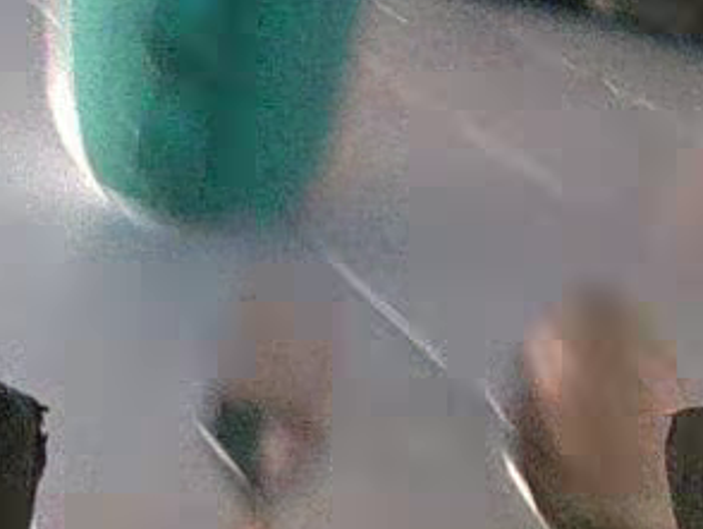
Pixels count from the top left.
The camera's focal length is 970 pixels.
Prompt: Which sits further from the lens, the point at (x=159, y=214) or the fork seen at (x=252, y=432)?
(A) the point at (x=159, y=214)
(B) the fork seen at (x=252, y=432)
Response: (A)

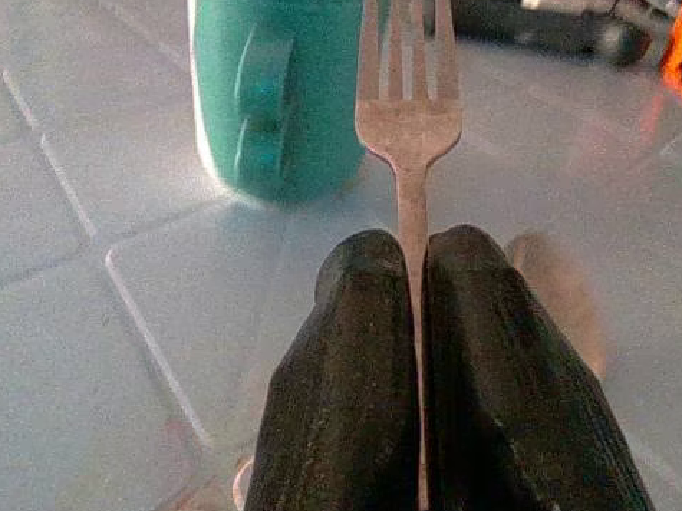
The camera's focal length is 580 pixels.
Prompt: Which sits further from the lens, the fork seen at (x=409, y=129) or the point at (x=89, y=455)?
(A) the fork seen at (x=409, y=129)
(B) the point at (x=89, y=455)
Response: (B)

